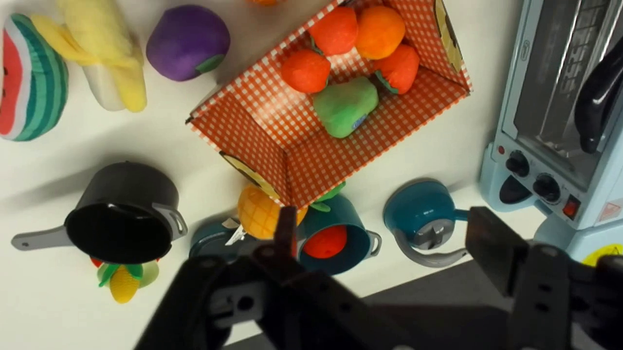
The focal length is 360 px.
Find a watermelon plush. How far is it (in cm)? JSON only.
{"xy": [35, 68], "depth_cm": 34.3}
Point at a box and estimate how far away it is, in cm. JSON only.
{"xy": [256, 122], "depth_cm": 46.7}
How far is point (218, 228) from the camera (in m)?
0.543
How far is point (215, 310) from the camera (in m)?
0.105
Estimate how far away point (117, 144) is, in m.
0.449
